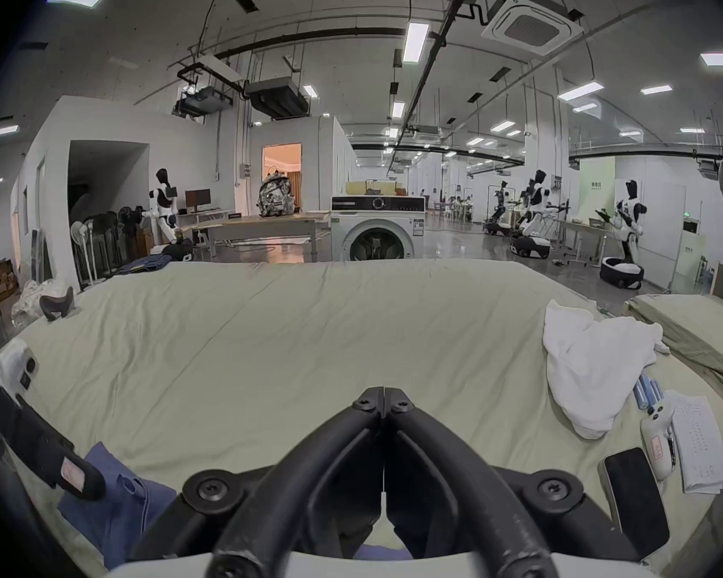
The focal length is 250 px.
- what depth is the spot at pixel x=355, y=183 at
A rough figure will do. Spell it out.
- seven hundred thirty-five centimetres
- what depth is the spot at pixel x=469, y=281 at
A rough figure will do. Spell it out.
- seventy-four centimetres
- what depth is the spot at pixel x=380, y=325 at
A rough figure will do. Spell it out.
- fifty-one centimetres
